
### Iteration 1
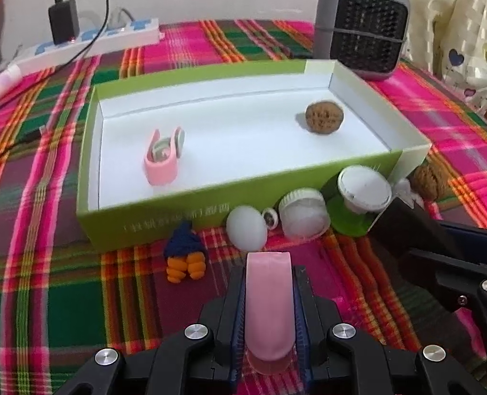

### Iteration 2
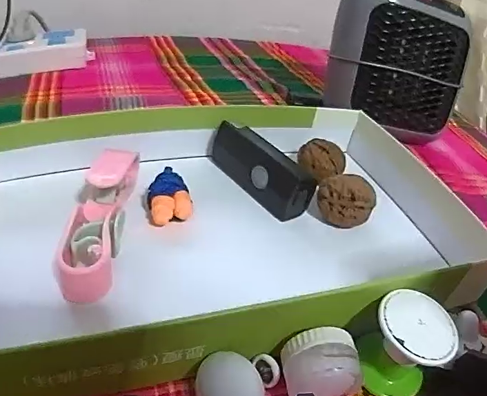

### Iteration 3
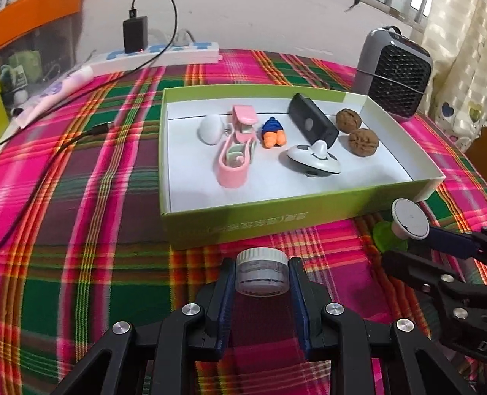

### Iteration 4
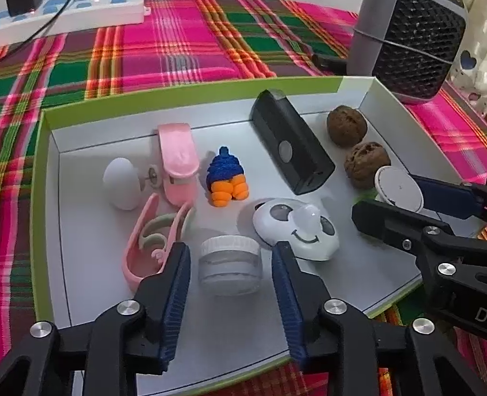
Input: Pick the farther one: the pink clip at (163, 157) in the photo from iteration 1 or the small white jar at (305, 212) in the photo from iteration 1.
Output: pink clip
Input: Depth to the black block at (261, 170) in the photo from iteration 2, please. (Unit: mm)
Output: 225
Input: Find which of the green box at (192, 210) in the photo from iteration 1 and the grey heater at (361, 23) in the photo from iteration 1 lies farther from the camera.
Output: grey heater
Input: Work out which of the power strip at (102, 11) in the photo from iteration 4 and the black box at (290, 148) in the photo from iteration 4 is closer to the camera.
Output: black box
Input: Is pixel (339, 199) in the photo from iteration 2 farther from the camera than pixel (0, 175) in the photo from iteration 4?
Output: Yes
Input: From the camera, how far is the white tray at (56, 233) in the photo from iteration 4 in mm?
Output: 124
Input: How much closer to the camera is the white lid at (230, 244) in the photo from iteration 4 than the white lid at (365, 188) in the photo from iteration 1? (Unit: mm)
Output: 44
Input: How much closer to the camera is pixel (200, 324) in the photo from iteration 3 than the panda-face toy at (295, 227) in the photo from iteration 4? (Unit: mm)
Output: 59
